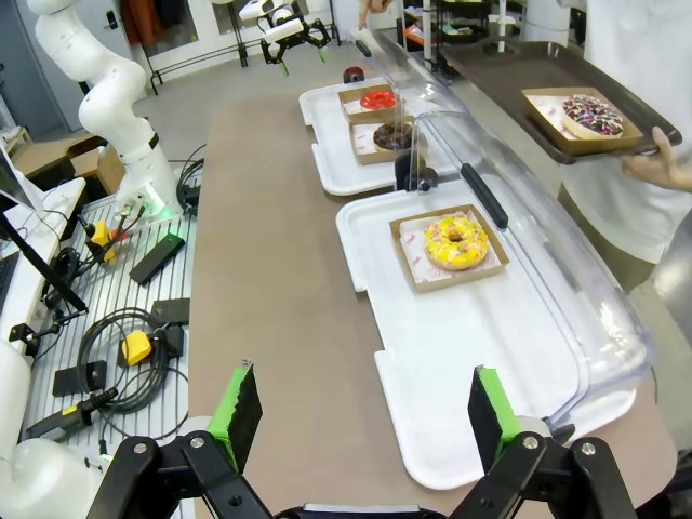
Depth from the camera, the tray @ [426, 368] as reference: is the chocolate donut @ [393, 135] closer or farther?
[a] closer
[b] farther
Answer: b
i want the chocolate donut @ [393, 135] where the cardboard box @ [462, 276] is. how far left/right, up/down and forward/back in camera terms?
[a] left: 6.7 cm, up: 28.0 cm, back: 23.3 cm
[b] right: 6.7 cm, up: 28.0 cm, back: 23.3 cm
[c] right: 6.7 cm, down: 28.0 cm, back: 23.3 cm
[d] left: 6.7 cm, down: 28.0 cm, back: 23.3 cm
Answer: c
For moving the tray @ [426, 368] to the cardboard box @ [462, 276], state the direction in the image: up or down.
[a] up
[b] down
Answer: a
Work out the camera-relative left/right, up/down and forward/back move that takes the yellow donut @ [455, 240] to the spot where the tray @ [426, 368] is.
[a] left: 6.3 cm, up: 16.5 cm, back: 10.0 cm
[b] left: 6.3 cm, down: 16.5 cm, back: 10.0 cm
[c] right: 6.3 cm, up: 16.5 cm, back: 10.0 cm
[d] right: 6.3 cm, down: 16.5 cm, back: 10.0 cm
Answer: b
